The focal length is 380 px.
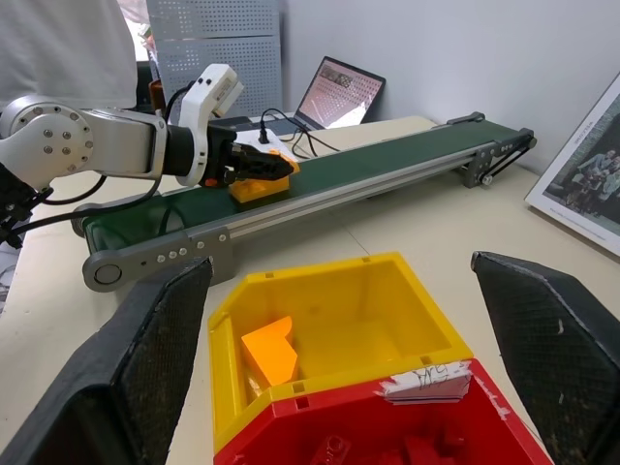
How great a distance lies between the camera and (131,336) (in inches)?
2.46

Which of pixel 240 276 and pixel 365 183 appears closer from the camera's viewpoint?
pixel 240 276

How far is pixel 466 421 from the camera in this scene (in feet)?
0.802

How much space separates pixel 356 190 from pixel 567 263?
0.288 m

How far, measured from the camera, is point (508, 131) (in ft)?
2.144

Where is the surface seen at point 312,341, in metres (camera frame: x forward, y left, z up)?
(0.350, -0.006, -0.100)

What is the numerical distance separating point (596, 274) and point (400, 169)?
274 mm

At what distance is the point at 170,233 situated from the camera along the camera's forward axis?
14.38 inches

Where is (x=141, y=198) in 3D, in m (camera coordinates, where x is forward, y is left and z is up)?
(0.415, 0.179, 0.038)

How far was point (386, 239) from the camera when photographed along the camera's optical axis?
49.9 centimetres

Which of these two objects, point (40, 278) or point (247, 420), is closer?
point (247, 420)

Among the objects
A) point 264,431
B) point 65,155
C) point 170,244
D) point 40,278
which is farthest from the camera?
point 40,278

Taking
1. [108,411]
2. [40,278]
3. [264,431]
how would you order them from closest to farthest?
[108,411] → [264,431] → [40,278]

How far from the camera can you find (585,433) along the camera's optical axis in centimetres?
6.3

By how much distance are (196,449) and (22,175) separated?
0.787ft

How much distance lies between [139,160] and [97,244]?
90 mm

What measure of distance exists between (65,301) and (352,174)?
1.168ft

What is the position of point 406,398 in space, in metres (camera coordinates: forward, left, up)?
(0.230, -0.061, -0.101)

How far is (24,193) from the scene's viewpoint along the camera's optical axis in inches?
11.37

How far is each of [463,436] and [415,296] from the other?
101 mm

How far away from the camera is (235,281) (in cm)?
42.3

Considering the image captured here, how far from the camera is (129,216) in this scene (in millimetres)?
394

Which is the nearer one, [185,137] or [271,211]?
[185,137]
